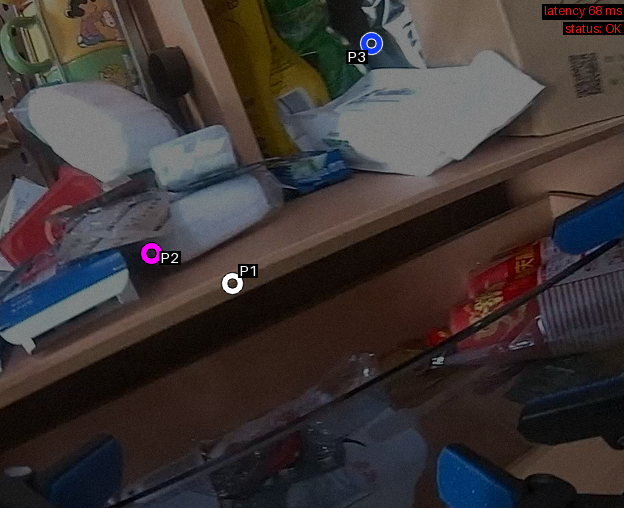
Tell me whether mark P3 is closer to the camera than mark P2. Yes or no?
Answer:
no
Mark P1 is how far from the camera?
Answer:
~22.2cm
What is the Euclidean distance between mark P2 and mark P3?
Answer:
~36.8cm
